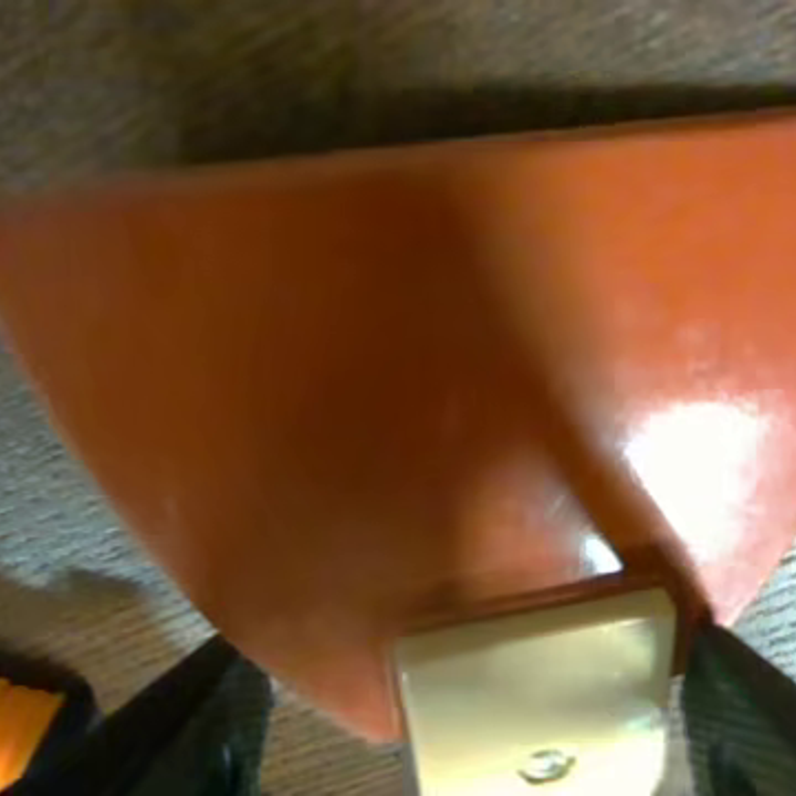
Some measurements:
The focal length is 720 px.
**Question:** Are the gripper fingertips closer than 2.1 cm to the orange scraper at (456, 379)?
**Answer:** No.

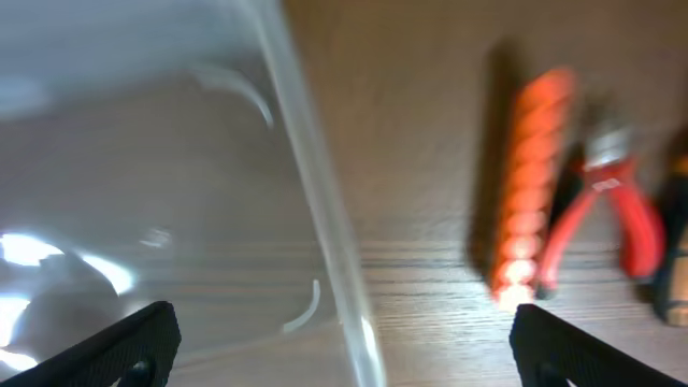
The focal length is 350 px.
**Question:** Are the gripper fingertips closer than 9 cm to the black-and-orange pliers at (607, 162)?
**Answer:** No.

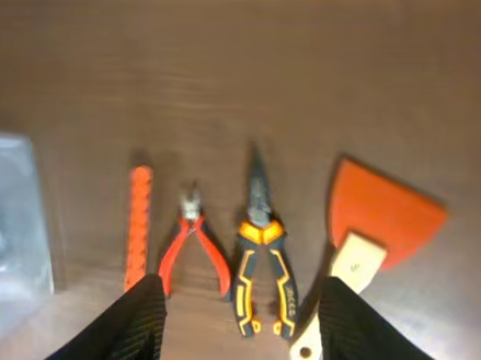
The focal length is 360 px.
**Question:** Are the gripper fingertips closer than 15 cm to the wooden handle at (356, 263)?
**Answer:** No.

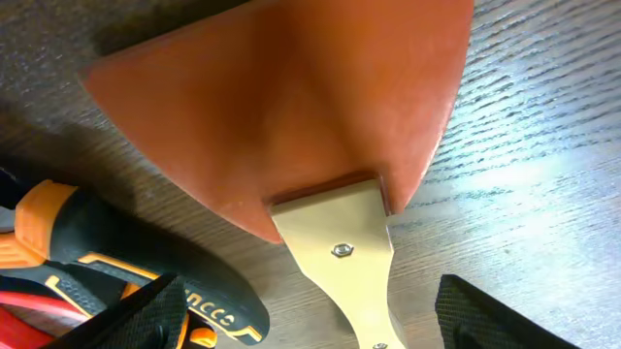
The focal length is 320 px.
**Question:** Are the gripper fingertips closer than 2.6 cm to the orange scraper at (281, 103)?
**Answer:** No.

